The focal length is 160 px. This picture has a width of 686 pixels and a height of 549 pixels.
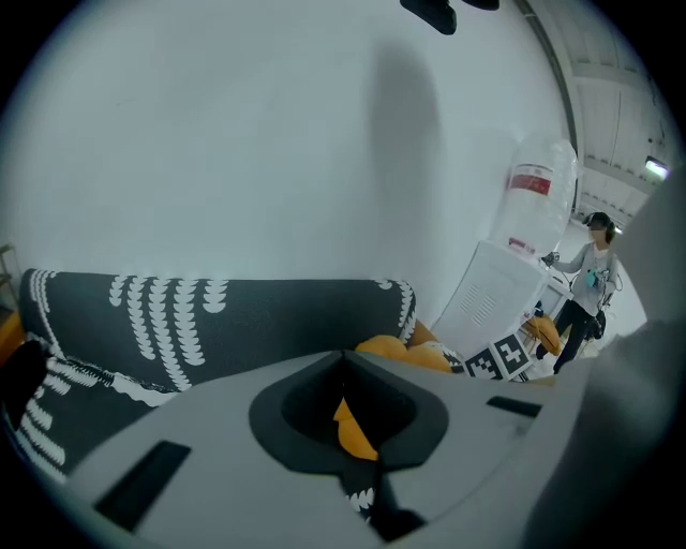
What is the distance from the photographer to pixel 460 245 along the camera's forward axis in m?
0.504

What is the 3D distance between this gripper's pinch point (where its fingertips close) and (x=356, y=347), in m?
0.314

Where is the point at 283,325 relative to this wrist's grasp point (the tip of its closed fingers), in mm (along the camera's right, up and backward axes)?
(-129, -63, -210)

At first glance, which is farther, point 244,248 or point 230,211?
point 244,248

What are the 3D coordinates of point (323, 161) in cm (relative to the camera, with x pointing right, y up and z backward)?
(-3.3, 20.1, -26.7)

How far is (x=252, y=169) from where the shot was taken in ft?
0.776

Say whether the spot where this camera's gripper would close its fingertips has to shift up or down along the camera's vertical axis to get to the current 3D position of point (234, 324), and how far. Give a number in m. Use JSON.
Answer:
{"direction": "down", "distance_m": 0.054}

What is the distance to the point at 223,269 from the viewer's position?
29.7 centimetres

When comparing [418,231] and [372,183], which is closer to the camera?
[372,183]

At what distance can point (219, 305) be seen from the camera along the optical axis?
26.8cm

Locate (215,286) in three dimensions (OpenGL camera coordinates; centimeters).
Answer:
(-25.1, -3.4, -27.8)

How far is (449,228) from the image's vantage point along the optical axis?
44.9cm

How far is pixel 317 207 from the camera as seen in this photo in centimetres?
30.6

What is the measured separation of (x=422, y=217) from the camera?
1.299 feet

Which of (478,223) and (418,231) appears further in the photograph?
(478,223)

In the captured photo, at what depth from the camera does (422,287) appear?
541 millimetres

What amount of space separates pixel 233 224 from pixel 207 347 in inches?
10.16

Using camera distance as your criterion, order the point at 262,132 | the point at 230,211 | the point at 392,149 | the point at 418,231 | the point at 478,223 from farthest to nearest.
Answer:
the point at 478,223 → the point at 418,231 → the point at 392,149 → the point at 230,211 → the point at 262,132

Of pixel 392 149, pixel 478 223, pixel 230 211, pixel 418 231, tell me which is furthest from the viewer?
pixel 478 223

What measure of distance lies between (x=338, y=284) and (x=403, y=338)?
0.257 meters

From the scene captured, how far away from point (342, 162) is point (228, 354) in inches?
17.89

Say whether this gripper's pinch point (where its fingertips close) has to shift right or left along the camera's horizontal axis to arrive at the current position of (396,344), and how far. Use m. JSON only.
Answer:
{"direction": "right", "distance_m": 0.129}

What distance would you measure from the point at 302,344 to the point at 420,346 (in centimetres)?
28.8

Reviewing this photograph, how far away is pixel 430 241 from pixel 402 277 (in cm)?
13.6

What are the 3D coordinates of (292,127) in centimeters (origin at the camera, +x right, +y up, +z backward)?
(-8.5, 24.8, -22.1)

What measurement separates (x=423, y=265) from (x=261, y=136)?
0.528 metres

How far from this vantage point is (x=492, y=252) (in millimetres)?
485
